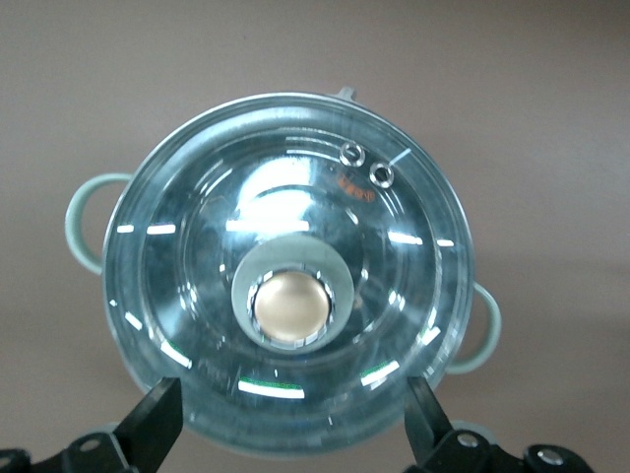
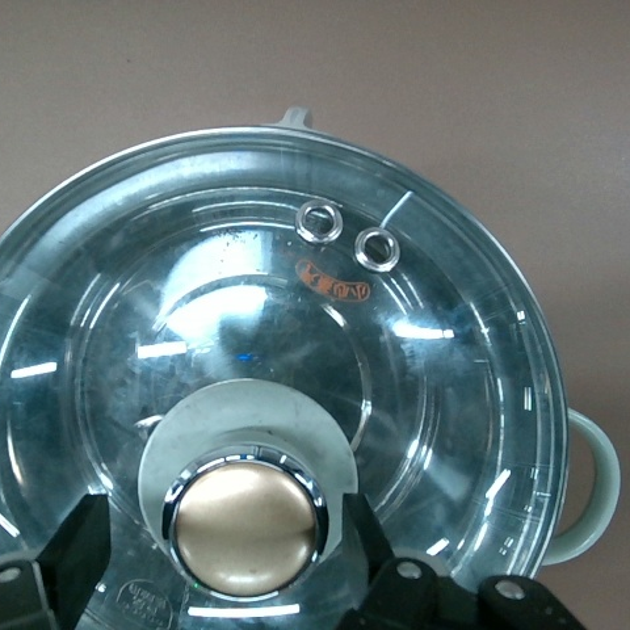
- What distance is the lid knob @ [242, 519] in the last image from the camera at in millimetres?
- 134 mm
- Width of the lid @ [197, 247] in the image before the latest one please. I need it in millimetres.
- 246 mm
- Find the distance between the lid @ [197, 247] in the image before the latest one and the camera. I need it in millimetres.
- 300 mm
